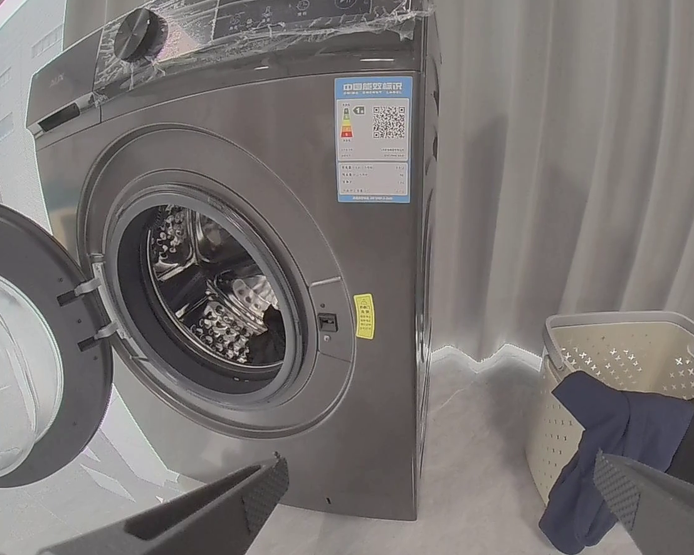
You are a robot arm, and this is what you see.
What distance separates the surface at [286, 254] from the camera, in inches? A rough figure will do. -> 14 inches
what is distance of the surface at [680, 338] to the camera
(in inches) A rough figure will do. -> 18 inches
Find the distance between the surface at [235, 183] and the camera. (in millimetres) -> 341 millimetres
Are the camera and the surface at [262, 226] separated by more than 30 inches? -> No
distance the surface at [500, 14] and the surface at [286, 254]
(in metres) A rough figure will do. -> 0.74 metres
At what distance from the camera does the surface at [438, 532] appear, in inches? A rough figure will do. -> 20 inches
